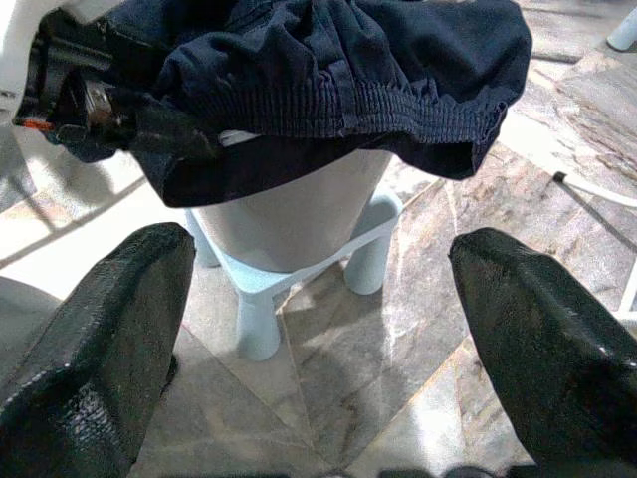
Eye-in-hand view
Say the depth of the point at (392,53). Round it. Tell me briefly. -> Close to 11 inches.
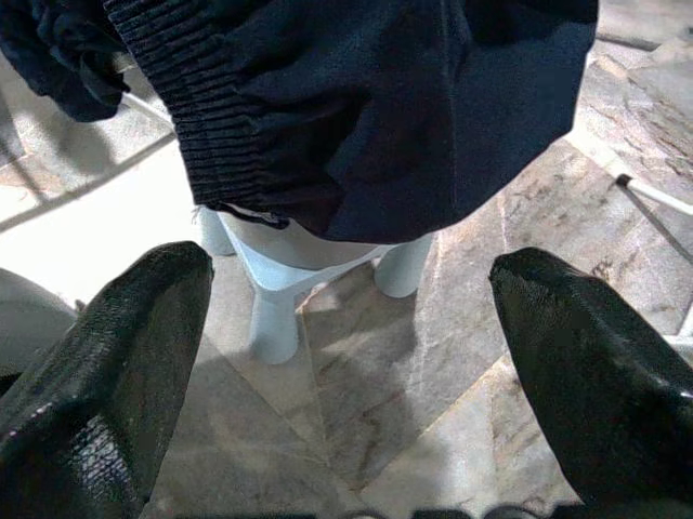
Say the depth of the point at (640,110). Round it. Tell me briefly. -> Close to 45 inches.
